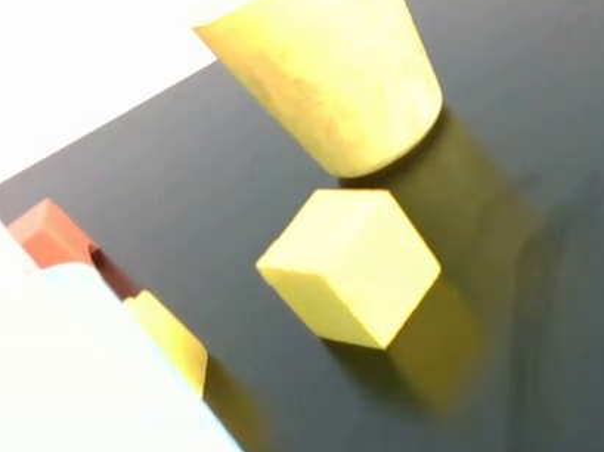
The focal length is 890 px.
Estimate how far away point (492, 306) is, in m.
0.23
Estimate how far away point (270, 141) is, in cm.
38.4
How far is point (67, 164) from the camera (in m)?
0.53
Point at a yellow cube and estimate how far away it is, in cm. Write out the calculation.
Location: (349, 265)
Endpoints: (295, 216), (413, 312)
Apparent span = √((413 − 295)² + (312 − 216)²) = 152 px
Physical span ≈ 4.2 cm
Distance from the camera = focal length × physical span / apparent span = 890 × 4.2 / 152 = 24.6 cm
